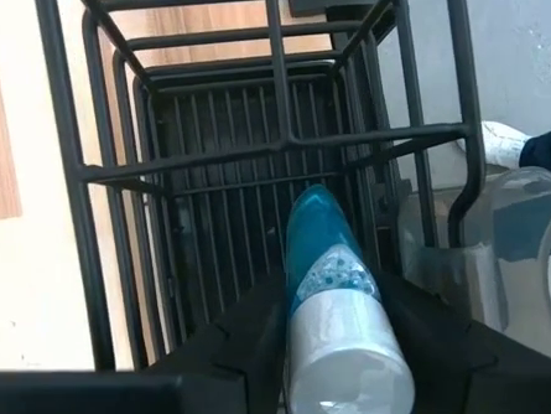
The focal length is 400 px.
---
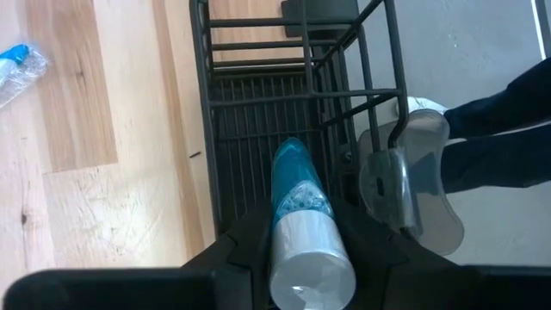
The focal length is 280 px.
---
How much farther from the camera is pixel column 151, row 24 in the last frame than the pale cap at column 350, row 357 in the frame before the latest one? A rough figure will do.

118 millimeters

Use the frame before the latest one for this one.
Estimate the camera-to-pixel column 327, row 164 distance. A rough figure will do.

Approx. 178 millimeters

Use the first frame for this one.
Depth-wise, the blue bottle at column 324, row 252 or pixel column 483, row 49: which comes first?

The blue bottle at column 324, row 252

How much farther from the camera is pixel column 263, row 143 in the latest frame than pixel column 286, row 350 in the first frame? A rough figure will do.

108 millimeters

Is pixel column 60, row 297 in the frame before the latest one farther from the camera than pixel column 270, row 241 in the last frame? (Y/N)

Y

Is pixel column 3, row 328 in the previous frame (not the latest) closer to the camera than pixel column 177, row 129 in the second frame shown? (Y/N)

Y

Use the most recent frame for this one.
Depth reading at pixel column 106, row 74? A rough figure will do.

Approx. 176 millimeters

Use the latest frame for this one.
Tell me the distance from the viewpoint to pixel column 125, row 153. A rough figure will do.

Approx. 175 millimeters

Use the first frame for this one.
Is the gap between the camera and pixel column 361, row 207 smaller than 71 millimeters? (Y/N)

N

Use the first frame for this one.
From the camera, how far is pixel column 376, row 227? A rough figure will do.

Approx. 167 millimeters

